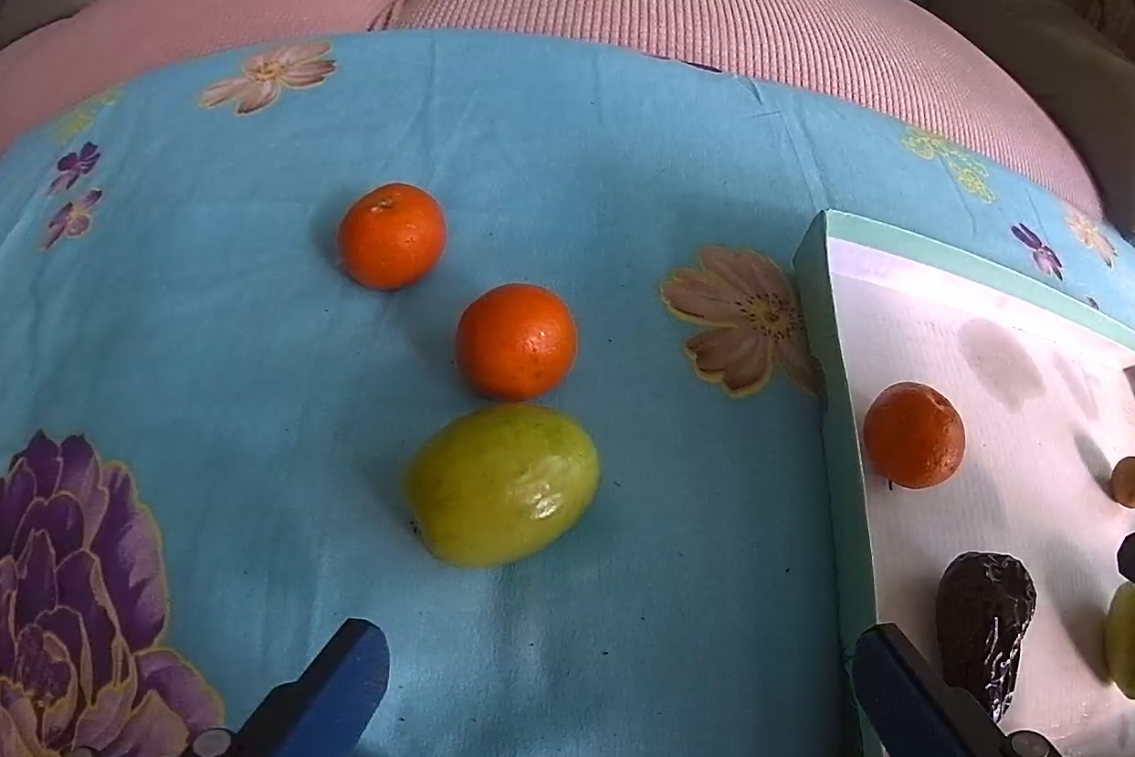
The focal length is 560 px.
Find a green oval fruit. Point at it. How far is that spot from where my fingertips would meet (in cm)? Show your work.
Where the fingertips would meet: pixel (615, 606), depth ~ 13.1 cm
Green oval fruit: pixel (502, 481), depth ~ 12.5 cm
Forward = object depth - fingertip depth = 12.5 - 13.1 = -0.6 cm
Right of the fingertips ~ -2.6 cm
Down from the fingertips ~ -3.0 cm
Straight-line distance = sqrt(forward**2 + right**2 + down**2) = sqrt((-0.6)**2 + (-2.6)**2 + (-3.0)**2) = 4.0 cm
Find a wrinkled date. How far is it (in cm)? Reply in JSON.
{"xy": [983, 597], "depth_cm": 13.3}
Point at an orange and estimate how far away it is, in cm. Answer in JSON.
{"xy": [390, 235], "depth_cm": 16.1}
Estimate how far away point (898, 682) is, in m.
0.087
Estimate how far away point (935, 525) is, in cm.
17.2
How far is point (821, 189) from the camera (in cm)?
24.0
